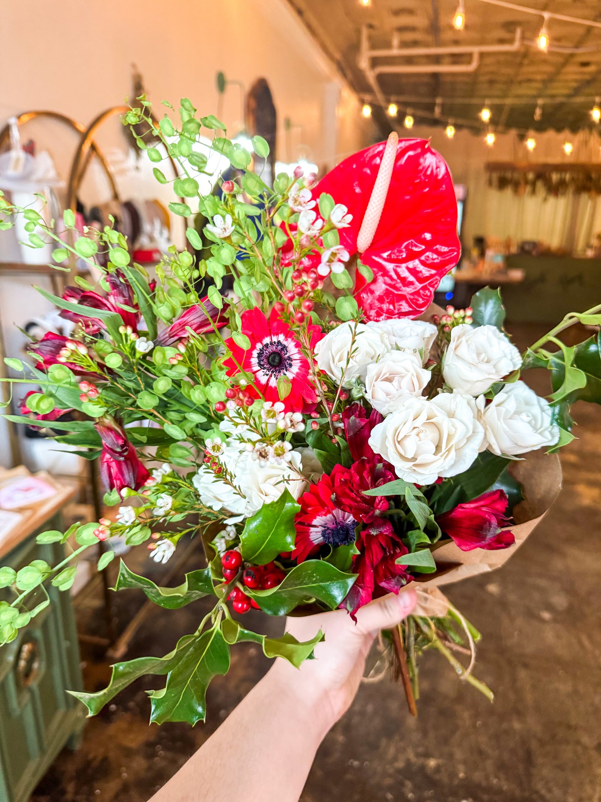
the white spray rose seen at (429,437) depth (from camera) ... 14.4 inches
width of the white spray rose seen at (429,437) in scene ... 2.4 inches
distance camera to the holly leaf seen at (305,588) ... 14.6 inches
